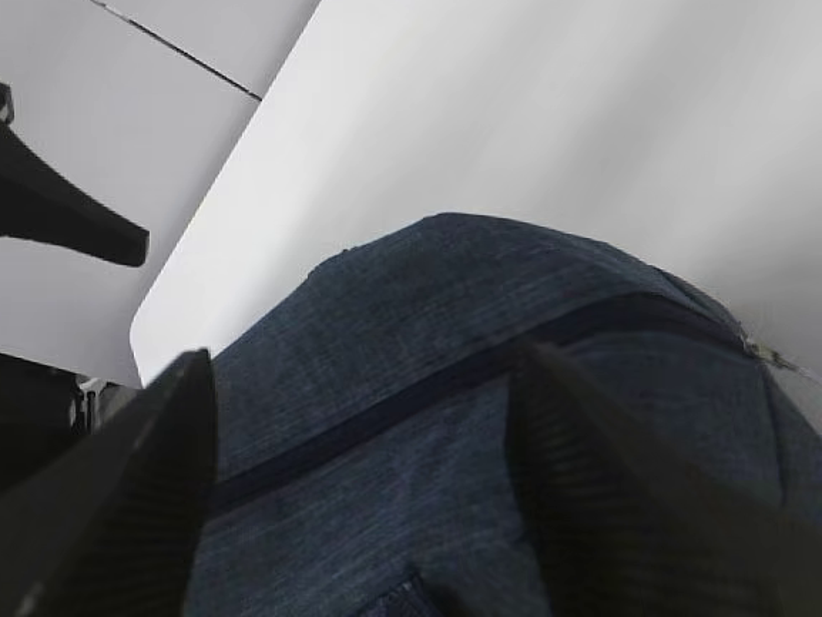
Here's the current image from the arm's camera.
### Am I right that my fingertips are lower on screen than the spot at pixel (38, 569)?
Nope.

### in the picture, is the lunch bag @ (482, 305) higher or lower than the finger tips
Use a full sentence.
In the picture, the lunch bag @ (482, 305) appears higher than the finger tips.

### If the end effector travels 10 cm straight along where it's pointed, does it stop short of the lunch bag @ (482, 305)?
Nope

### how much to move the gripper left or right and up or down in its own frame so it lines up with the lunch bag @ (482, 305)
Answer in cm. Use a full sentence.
It's 3.4 cm to the right and 2.0 cm down in the gripper's frame.

